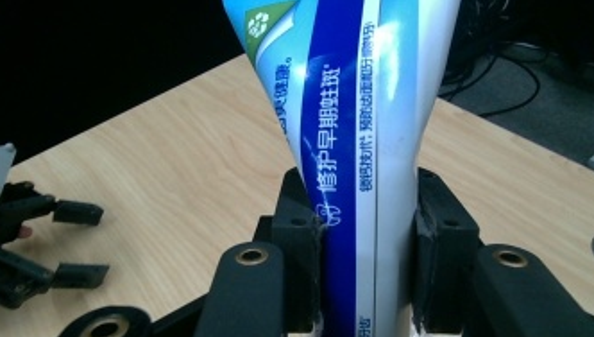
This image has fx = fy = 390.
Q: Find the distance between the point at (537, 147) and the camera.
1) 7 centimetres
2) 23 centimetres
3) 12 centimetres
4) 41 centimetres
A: 4)
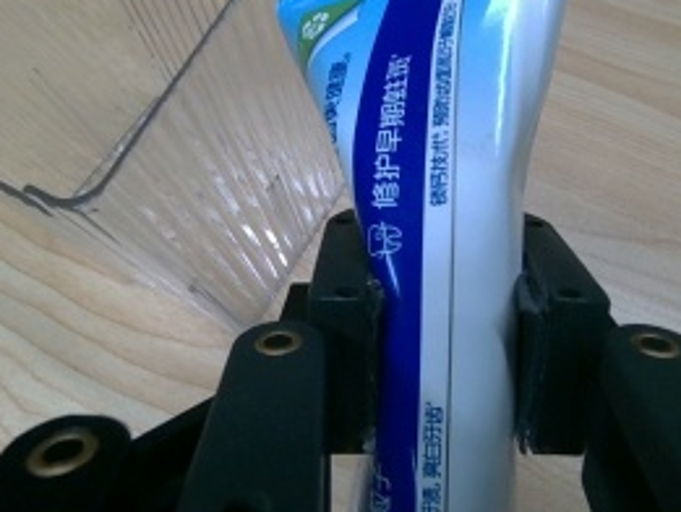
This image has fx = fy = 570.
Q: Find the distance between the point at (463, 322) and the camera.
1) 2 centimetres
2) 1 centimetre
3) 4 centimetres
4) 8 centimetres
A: 4)
